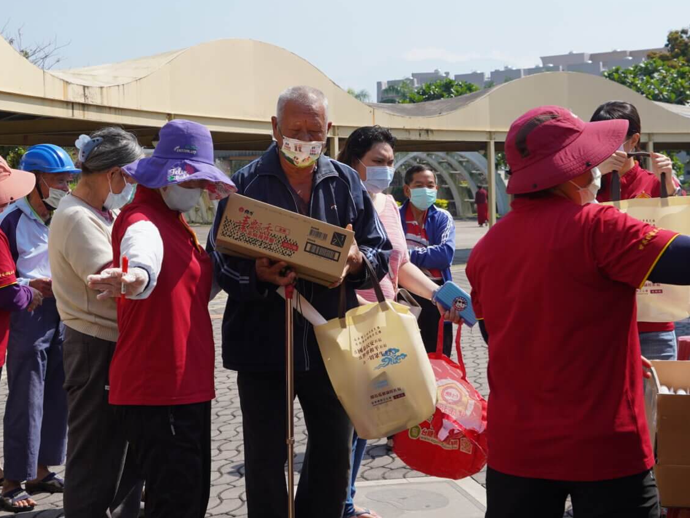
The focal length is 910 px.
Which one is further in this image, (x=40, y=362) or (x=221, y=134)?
(x=221, y=134)

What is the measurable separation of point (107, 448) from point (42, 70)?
9.98 metres

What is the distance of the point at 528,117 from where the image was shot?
2.78 m

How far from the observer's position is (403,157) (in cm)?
3702

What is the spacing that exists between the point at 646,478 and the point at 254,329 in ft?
5.73

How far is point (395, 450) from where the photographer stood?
420cm

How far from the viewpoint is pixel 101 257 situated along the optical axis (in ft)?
12.9

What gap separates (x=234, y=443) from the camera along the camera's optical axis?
20.8 ft

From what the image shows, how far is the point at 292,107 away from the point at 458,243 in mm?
23880

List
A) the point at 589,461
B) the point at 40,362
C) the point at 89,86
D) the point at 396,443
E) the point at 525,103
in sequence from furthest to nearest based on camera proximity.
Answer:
1. the point at 525,103
2. the point at 89,86
3. the point at 40,362
4. the point at 396,443
5. the point at 589,461

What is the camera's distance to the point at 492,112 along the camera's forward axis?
921 inches

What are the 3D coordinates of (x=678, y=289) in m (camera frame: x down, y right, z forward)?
(0.12, 1.40, 3.85)

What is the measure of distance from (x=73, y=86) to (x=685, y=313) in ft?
36.2

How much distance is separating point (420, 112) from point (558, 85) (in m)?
4.17

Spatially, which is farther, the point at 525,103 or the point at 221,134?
the point at 525,103

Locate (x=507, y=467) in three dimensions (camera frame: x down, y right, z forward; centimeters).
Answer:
(62, 48, 277)

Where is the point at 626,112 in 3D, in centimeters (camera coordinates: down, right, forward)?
(-69, 132, 426)

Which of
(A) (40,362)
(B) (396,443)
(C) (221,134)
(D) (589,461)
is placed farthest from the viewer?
(C) (221,134)

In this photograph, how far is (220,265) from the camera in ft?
12.4

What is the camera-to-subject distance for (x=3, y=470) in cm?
529

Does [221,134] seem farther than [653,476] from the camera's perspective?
Yes

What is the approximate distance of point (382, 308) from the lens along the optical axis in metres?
3.65

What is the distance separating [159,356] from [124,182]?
1.22 metres
